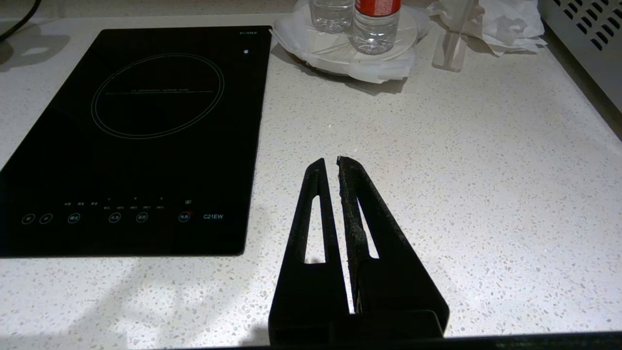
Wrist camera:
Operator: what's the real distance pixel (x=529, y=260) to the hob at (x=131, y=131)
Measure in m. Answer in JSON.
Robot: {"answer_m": 0.490}
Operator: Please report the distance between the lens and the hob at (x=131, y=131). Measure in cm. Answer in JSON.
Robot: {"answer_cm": 41.2}
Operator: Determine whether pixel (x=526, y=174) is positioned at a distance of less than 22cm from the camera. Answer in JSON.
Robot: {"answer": false}
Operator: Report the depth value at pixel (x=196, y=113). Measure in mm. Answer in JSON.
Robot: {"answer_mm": 431}
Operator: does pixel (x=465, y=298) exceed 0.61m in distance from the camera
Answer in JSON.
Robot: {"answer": false}
